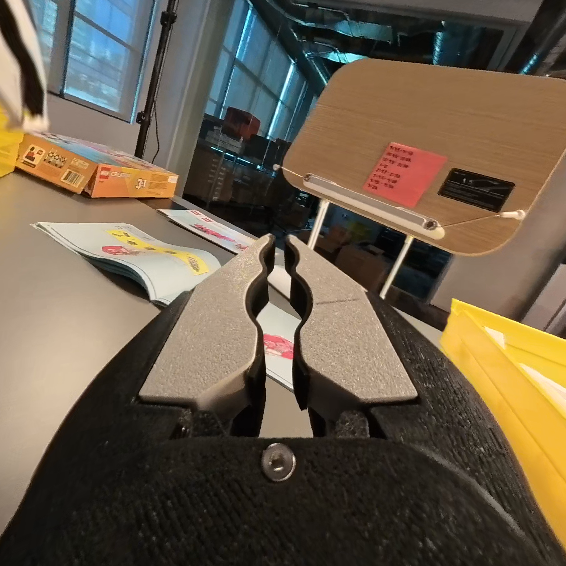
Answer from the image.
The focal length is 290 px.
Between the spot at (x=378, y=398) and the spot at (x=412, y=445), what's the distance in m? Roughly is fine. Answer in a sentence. It's about 0.01 m.
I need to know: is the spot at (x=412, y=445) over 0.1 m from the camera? no
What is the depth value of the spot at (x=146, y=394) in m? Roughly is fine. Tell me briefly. Close to 0.07 m.
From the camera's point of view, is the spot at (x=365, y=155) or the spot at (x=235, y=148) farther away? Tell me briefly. Farther: the spot at (x=235, y=148)
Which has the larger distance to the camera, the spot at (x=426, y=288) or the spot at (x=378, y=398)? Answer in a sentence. The spot at (x=426, y=288) sits farther back.
